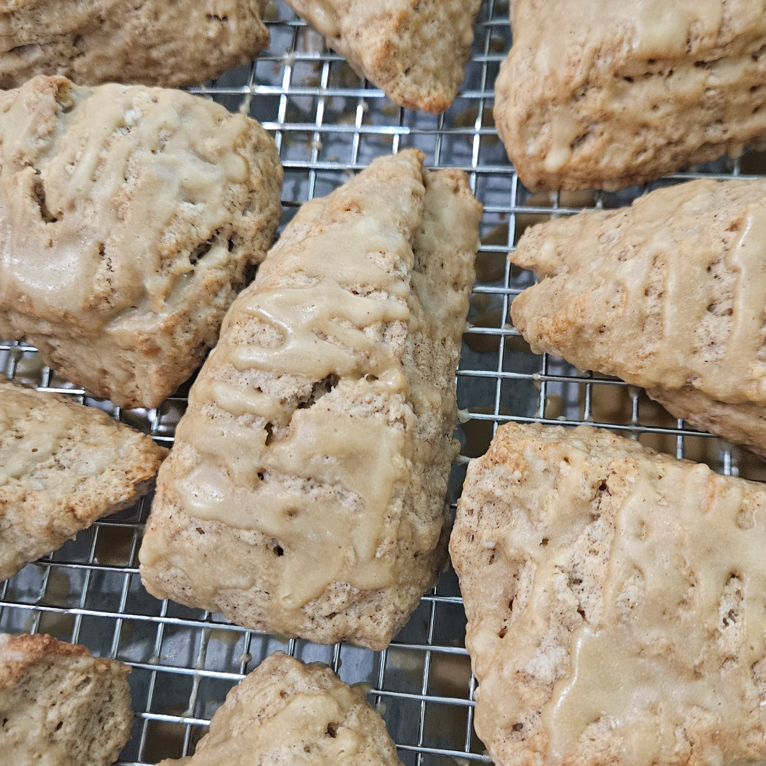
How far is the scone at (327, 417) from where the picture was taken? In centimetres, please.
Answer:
Approximately 22 cm.
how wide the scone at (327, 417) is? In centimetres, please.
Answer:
Approximately 6 cm.
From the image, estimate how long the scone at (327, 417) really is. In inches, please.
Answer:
Approximately 4 in.
